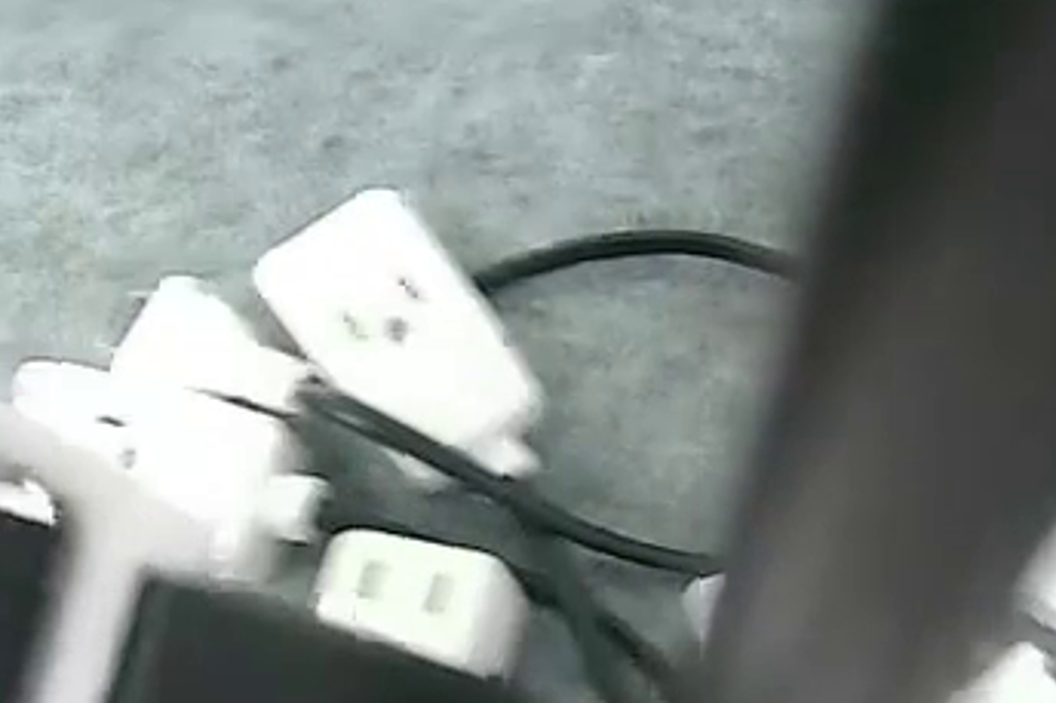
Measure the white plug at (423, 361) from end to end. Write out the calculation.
Actual size ≈ 5.5 cm
Endpoints: (313, 224), (509, 468)
Size in pixels = √((509 - 313)² + (468 - 224)²) = 313 px
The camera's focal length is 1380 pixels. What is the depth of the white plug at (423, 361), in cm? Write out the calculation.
Depth = focal length · actual size / size in pixels = 1380 · 5.5 / 313 = 24.2 cm
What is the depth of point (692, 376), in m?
0.265
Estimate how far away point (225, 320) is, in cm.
25.1
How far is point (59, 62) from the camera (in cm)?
29.9
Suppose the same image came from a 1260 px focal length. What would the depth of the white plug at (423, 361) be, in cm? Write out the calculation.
Depth = focal length · actual size / size in pixels = 1260 · 5.5 / 313 = 22.1 cm
